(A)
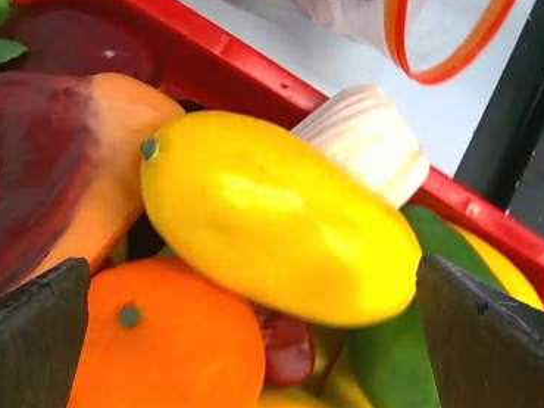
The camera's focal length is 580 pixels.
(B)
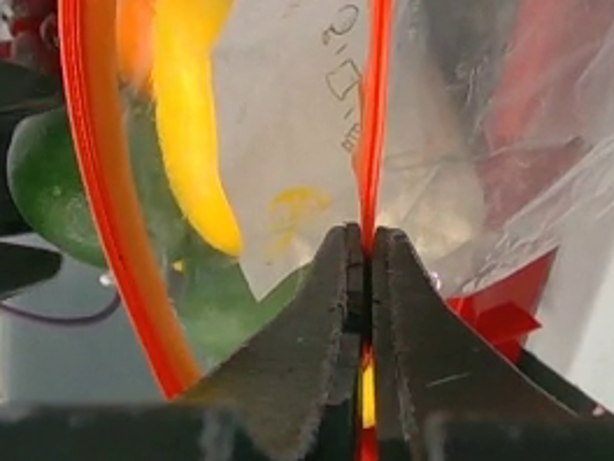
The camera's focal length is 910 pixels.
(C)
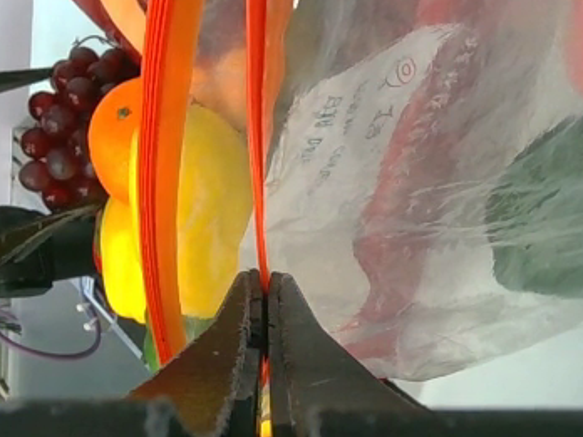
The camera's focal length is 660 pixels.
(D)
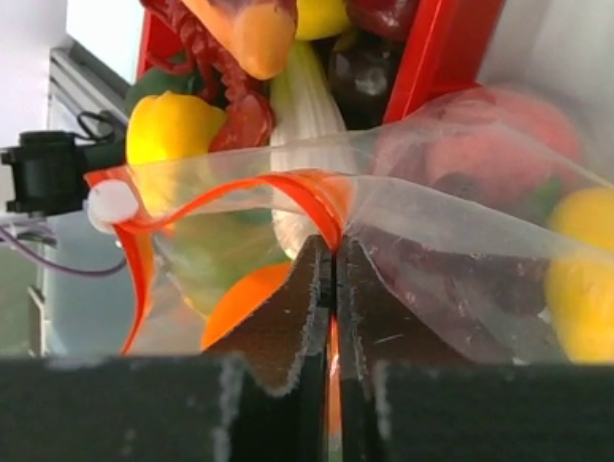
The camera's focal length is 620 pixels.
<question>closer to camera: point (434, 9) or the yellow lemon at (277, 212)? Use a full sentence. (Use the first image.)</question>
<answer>Point (434, 9) and the yellow lemon at (277, 212) differ in depth, and the closer of them is the yellow lemon at (277, 212).</answer>
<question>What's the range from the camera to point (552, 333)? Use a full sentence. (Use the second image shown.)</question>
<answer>Looking through the camera, point (552, 333) is about 411 millimetres away.</answer>
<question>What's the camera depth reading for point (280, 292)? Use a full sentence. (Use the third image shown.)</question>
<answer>Point (280, 292) appears at a camera distance of 129 millimetres.</answer>
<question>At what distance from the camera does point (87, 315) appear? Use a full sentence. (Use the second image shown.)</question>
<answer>Looking through the camera, point (87, 315) is about 868 millimetres away.</answer>
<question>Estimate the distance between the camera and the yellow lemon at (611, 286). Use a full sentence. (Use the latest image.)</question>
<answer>The distance from the camera to the yellow lemon at (611, 286) comes out to 238 millimetres.</answer>
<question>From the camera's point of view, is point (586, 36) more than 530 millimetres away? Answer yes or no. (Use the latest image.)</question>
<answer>No</answer>
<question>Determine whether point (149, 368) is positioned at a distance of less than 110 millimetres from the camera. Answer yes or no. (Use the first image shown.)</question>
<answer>No</answer>
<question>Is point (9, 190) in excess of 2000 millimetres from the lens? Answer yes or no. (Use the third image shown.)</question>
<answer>No</answer>
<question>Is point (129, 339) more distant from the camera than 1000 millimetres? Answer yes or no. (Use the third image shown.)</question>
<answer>No</answer>
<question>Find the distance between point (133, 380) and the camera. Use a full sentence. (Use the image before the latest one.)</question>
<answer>Looking through the camera, point (133, 380) is about 715 millimetres away.</answer>
